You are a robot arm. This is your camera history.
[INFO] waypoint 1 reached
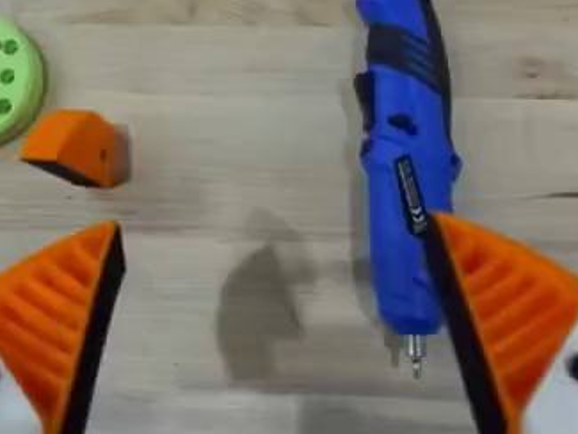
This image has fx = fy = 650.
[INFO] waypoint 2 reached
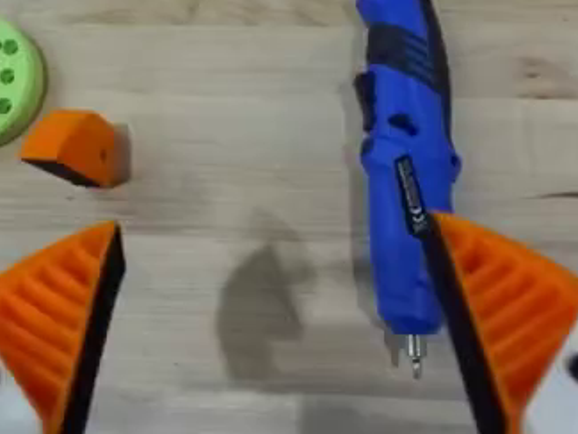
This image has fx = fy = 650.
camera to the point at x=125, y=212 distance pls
40.2 cm
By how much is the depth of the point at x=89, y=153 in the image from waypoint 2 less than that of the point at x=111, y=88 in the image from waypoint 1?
5.5 cm
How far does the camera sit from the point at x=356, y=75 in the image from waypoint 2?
40.7 cm
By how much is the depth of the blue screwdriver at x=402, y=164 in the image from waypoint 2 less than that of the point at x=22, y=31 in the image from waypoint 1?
6.1 cm
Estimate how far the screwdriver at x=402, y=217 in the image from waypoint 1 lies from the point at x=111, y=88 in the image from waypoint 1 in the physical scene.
20.3 cm
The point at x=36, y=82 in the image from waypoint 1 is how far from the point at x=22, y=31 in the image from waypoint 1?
4.4 cm
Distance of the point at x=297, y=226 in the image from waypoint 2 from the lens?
39.8 cm
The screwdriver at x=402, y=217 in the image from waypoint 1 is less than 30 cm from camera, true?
no
